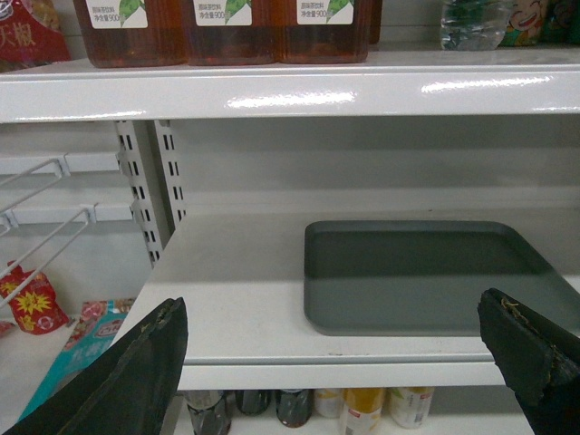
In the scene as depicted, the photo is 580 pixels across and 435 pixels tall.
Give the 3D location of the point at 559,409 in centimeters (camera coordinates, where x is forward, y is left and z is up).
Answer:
(7.5, -5.4, -3.8)

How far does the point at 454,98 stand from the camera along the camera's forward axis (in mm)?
244

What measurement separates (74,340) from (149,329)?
2.517 feet

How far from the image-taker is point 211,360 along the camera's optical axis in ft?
1.322

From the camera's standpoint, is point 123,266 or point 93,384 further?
point 123,266

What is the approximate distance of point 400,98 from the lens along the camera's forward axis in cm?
24.4

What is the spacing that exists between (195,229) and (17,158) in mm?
310

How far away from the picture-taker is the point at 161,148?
0.633 meters

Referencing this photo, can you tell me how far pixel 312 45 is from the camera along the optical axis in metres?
0.260

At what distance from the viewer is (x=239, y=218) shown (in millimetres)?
682

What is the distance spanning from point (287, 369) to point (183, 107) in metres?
0.285

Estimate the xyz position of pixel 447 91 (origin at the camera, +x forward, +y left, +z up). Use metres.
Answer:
(0.242, -0.099, 0.089)

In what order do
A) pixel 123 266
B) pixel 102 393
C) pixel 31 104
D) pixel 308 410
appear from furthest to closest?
1. pixel 123 266
2. pixel 308 410
3. pixel 31 104
4. pixel 102 393

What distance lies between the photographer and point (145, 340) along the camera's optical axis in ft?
0.259

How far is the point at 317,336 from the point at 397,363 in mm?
92

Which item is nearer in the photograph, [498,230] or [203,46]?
[203,46]

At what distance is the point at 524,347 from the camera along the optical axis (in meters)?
0.083

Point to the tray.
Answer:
[426, 276]
